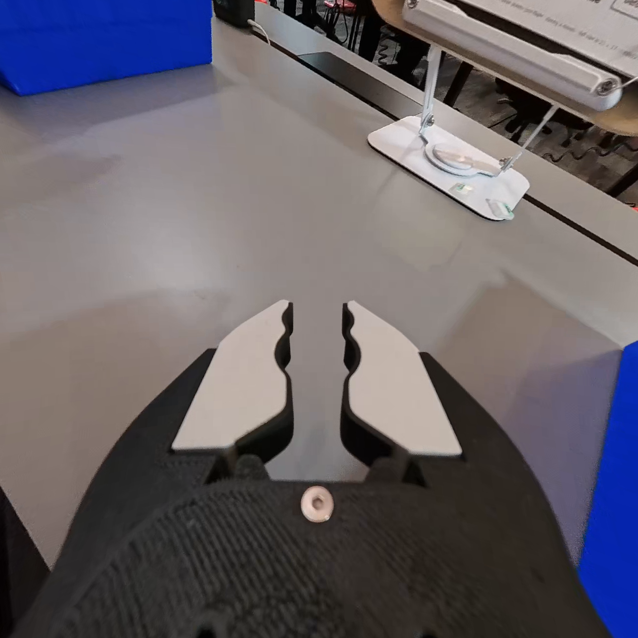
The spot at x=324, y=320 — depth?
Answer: 22.1 cm
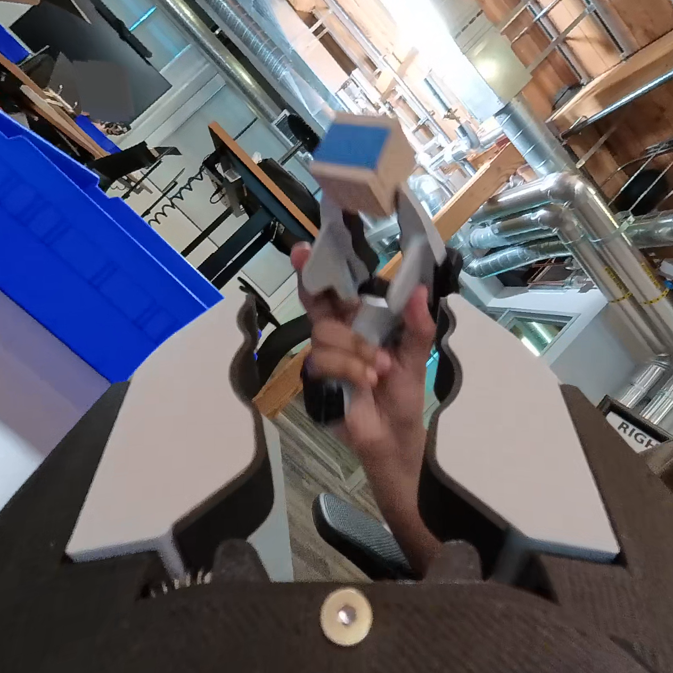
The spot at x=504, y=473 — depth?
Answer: 7.1 cm
